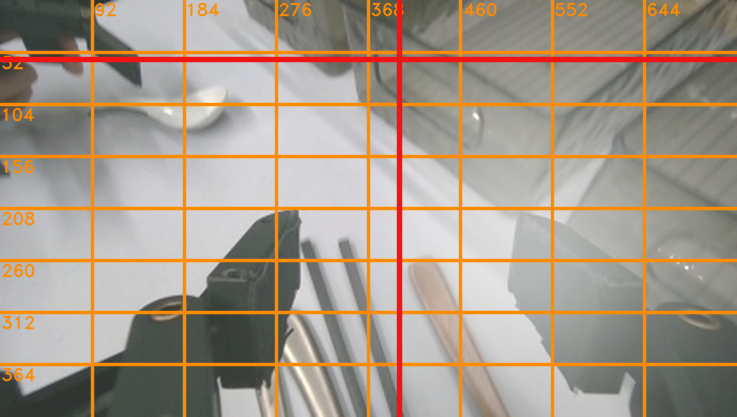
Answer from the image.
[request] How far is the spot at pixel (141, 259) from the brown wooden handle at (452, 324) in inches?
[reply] Just about 7.2 in.
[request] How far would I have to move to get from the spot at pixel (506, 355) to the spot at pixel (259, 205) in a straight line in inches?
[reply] roughly 6.4 in
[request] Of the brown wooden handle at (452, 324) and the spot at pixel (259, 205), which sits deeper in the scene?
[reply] The spot at pixel (259, 205), I'd say.
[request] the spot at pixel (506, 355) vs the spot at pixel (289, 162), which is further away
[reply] The spot at pixel (289, 162).
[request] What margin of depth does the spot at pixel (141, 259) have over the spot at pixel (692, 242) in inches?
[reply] 3.8 in.
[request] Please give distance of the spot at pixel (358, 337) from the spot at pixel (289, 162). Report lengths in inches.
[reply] Best guess: 5.0 in.
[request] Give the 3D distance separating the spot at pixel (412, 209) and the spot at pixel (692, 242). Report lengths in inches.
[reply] Somewhere around 5.0 in.
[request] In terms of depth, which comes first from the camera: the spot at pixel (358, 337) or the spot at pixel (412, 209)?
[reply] The spot at pixel (358, 337), it seems.
